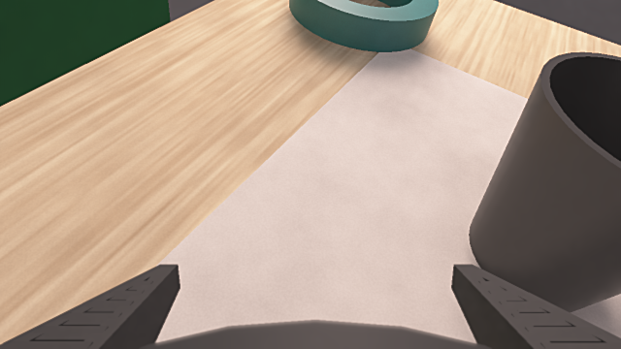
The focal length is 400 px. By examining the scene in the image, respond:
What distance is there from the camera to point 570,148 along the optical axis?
11.6 centimetres

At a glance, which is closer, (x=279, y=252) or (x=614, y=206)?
(x=614, y=206)

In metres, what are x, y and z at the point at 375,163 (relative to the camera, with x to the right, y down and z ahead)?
(0.034, -0.006, 0.209)

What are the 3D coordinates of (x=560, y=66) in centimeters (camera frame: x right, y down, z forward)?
(9.1, -3.9, 14.5)

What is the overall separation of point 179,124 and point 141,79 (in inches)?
1.78

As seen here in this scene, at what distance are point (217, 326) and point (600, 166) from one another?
0.421 feet

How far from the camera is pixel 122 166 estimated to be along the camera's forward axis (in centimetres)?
18.3

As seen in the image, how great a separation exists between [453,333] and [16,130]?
21.2 centimetres

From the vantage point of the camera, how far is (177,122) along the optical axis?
0.21 metres

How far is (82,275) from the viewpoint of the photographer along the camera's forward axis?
0.15m

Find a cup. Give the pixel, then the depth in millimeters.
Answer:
(559, 188), 124 millimeters

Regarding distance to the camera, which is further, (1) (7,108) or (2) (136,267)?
(1) (7,108)

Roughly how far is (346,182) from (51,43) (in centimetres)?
46.5

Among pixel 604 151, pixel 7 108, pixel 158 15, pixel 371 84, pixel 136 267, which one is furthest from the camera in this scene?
pixel 158 15

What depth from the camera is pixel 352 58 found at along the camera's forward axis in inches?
11.00

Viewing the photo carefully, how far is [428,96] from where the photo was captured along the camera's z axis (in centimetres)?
25.9

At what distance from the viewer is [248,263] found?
6.23 inches

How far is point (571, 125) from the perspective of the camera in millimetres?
116
